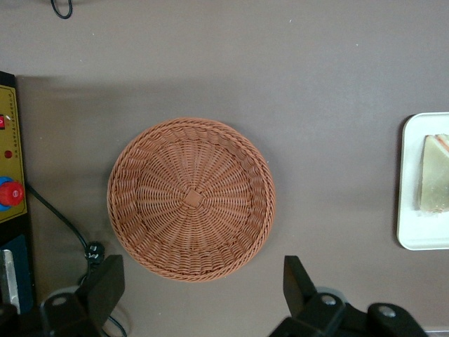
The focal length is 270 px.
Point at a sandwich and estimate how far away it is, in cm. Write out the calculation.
Location: (433, 184)
Edge pixels: (433, 135), (433, 213)
Size in the image = 213 - 135 = 78 px
True size ~ 14.8 cm
Distance from the camera = focal length * true size / size in the image = 270 * 14.8 / 78 = 51.2 cm
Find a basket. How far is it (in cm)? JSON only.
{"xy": [191, 198], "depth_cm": 51.7}
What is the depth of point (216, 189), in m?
0.513
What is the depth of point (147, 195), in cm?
51.7
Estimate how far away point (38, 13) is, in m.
0.484
